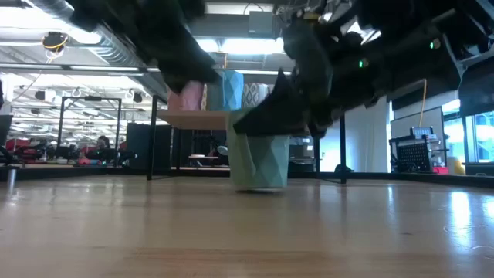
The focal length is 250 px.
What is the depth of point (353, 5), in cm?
24.6
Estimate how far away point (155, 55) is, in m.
0.27
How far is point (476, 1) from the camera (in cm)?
21.9
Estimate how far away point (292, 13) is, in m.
0.25
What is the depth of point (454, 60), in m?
0.22
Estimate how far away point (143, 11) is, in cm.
25.0
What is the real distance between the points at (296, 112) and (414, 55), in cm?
11.2
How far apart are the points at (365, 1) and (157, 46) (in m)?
0.20
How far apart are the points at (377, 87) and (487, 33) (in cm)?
11.8
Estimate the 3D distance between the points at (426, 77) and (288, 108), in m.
0.13
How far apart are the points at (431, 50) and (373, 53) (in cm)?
4.7
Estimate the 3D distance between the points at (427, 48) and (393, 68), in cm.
3.1
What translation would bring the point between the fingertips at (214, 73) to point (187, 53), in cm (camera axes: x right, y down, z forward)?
-2.6, -1.7, -1.4
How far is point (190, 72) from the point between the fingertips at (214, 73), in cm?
3.9
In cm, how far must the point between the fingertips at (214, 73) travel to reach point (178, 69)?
5.6
